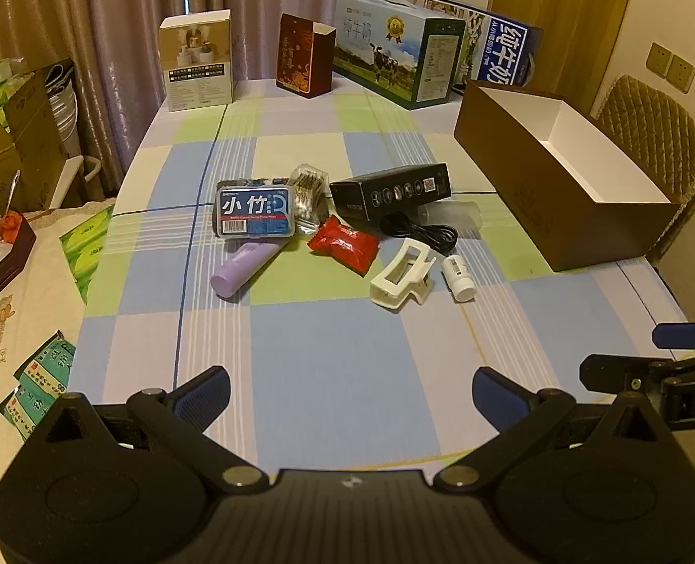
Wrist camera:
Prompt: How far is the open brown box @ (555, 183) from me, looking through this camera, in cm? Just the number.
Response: 39.6

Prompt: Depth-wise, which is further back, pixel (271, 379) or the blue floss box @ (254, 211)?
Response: blue floss box @ (254, 211)

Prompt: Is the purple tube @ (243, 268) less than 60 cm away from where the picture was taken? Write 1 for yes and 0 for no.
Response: 1

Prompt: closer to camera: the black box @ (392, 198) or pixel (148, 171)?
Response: black box @ (392, 198)

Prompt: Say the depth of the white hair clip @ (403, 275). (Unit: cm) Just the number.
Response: 37.5

